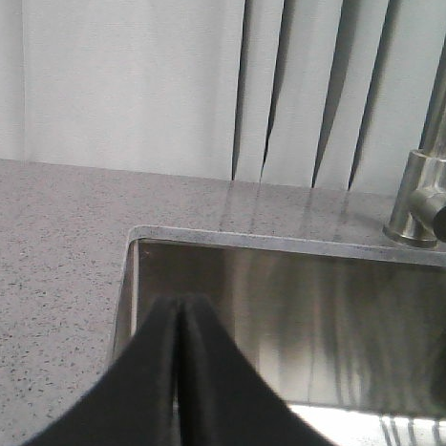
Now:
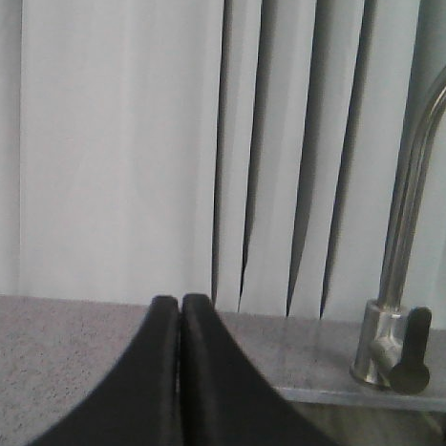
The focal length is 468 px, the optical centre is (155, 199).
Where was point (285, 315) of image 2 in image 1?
[310, 186]
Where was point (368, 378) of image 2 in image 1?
[404, 234]
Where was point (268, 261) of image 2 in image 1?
[297, 124]
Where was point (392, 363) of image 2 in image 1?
[436, 209]
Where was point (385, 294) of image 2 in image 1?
[432, 140]
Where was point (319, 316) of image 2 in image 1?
[347, 188]
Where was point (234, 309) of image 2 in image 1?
[256, 179]
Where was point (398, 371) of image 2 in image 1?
[444, 215]
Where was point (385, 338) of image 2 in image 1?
[428, 187]
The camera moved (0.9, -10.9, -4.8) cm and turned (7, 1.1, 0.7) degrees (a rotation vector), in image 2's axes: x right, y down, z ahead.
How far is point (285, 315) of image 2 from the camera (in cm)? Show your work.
Match in image 1: (310, 186)
Lens distortion: small
With the camera's turn undone = (310, 186) rotated by (-7, -1.1, -0.7) degrees = (301, 241)
Shift in y = 241 - 315 = -74 px
Pixels from centre = 241 - 199 = 42 px
Depth = (focal length * move down - pixels from centre * move ahead) / shift = (468 * (-10.9) - 42 * (-4.8)) / (-74) = (-5101.2 - (-201.6)) / (-74) = -4899.6 / (-74) = 66.2 cm
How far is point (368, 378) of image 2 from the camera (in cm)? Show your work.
Match in image 1: (404, 234)
Lens distortion: small
With the camera's turn undone = (404, 234) rotated by (-7, -1.1, -0.7) degrees = (397, 289)
Shift in y = 289 - 378 = -89 px
Pixels from centre = 289 - 199 = 90 px
Depth = (focal length * move down - pixels from centre * move ahead) / shift = (468 * (-10.9) - 90 * (-4.8)) / (-89) = (-5101.2 - (-432)) / (-89) = -4669.2 / (-89) = 52.5 cm
